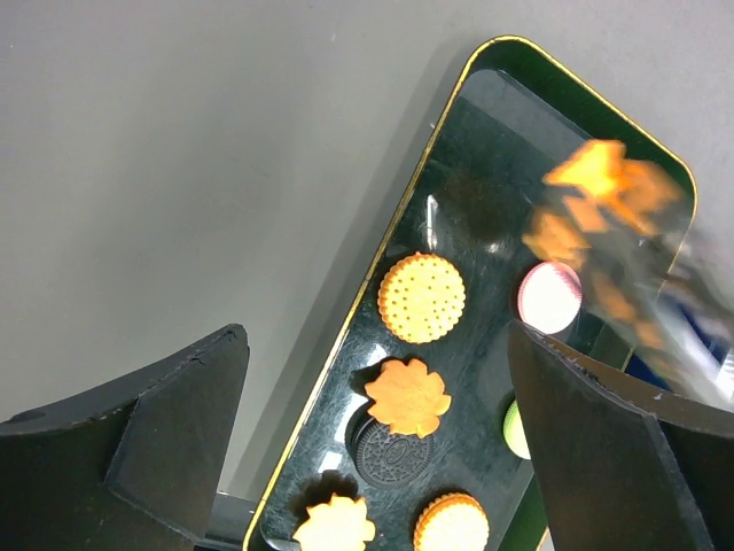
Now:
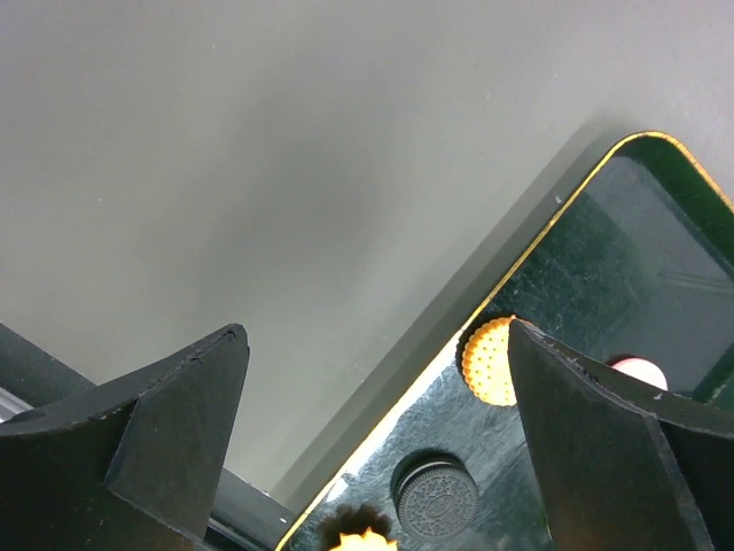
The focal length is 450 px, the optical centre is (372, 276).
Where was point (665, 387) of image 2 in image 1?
[579, 281]
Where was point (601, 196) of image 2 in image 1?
[474, 113]
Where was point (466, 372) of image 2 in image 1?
[385, 318]
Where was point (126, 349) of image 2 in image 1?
[26, 393]
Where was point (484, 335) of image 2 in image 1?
[393, 278]
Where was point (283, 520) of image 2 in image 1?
[252, 512]
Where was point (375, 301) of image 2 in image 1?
[276, 274]
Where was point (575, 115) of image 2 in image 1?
[427, 37]
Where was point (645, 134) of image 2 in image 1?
[496, 40]
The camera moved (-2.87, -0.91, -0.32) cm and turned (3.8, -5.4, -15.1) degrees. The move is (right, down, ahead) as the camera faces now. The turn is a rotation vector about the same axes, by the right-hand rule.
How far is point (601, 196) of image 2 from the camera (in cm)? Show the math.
Match in image 1: (474, 113)
Lens distortion: small
Corrected for the turn = (474, 113) rotated by (-3.8, 5.4, 15.1) degrees = (553, 179)
Parallax in x = 553 - 601 = -48 px
Pixels from centre = 553 - 372 = 181 px
Depth = (focal length · move right - pixels from centre · move ahead) / parallax = (450 · (-2.87) - 181 · (-0.32)) / (-48) = (-1291.5 - (-57.92)) / (-48) = -1233.58 / (-48) = 25.7 cm
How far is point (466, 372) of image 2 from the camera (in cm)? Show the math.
Match in image 1: (385, 318)
Lens distortion: small
Corrected for the turn = (385, 318) rotated by (-3.8, 5.4, 15.1) degrees = (412, 356)
Parallax in x = 412 - 466 = -54 px
Pixels from centre = 412 - 372 = 40 px
Depth = (focal length · move right - pixels from centre · move ahead) / parallax = (450 · (-2.87) - 40 · (-0.32)) / (-54) = (-1291.5 - (-12.8)) / (-54) = -1278.7 / (-54) = 23.7 cm
